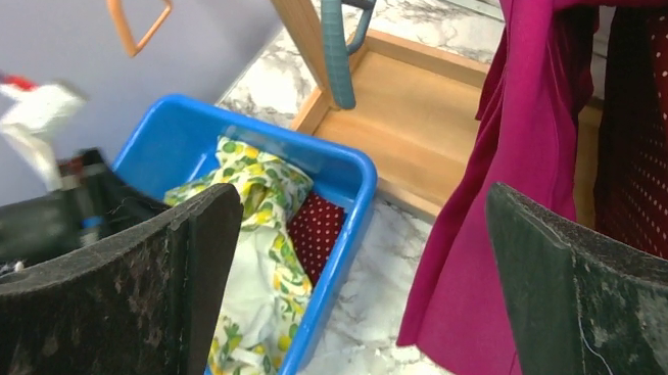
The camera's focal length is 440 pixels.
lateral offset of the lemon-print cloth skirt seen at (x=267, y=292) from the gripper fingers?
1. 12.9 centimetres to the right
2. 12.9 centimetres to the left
2.

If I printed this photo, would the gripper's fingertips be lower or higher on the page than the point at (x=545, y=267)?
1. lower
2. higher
2.

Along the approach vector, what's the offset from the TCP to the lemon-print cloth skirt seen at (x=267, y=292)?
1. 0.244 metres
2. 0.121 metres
2.

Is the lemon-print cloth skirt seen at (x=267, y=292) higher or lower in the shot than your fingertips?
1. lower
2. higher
1.

